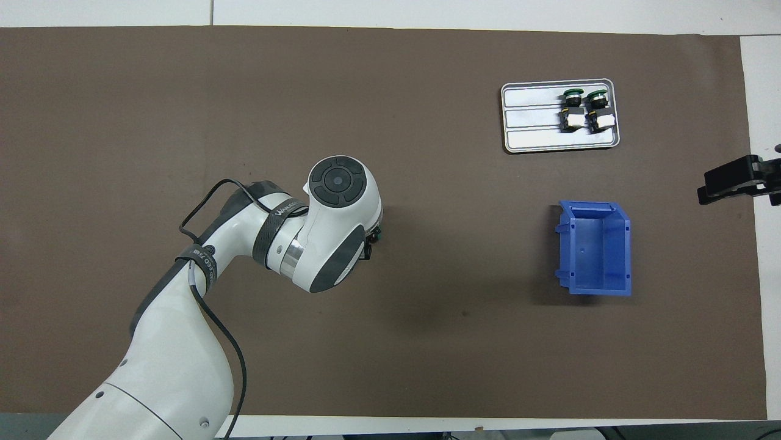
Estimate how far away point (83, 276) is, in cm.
84.2
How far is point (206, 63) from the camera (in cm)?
87.8
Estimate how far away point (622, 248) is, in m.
0.79
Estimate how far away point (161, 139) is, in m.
0.86
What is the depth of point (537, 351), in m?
0.84
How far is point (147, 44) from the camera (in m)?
0.88
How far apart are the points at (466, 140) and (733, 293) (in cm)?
61.9
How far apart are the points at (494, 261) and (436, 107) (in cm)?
33.9
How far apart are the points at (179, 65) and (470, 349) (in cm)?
84.1
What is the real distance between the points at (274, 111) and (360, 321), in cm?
47.0
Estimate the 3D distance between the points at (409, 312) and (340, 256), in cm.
35.9
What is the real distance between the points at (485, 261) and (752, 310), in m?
0.54
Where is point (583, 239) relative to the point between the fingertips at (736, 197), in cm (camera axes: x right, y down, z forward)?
-4.0, 6.8, 32.5
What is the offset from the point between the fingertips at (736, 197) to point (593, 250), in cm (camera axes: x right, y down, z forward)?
-1.7, 9.0, 32.9
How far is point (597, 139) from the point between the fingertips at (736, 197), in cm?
37.7
